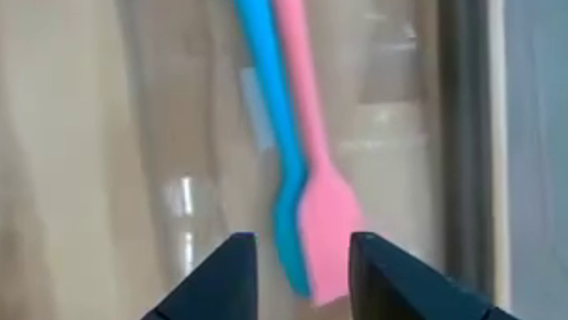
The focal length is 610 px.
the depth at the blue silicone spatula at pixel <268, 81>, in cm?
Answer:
31.1 centimeters
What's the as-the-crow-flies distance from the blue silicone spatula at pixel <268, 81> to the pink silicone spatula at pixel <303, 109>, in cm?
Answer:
2.3 centimeters
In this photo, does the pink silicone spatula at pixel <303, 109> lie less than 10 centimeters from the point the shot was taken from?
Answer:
Nope
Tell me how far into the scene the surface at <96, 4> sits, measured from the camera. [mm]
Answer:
291 millimeters
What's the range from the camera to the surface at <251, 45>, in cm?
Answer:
31.0 centimeters
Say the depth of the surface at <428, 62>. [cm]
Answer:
34.3 centimeters
